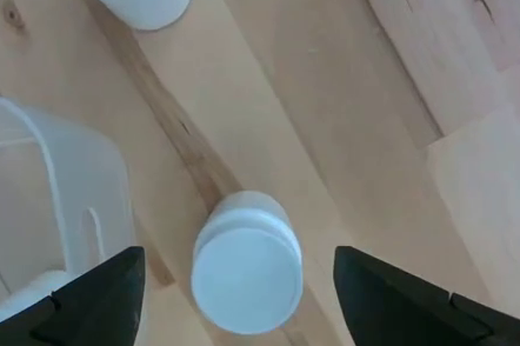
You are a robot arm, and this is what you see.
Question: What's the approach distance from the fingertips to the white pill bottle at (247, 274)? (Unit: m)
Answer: 0.019 meters

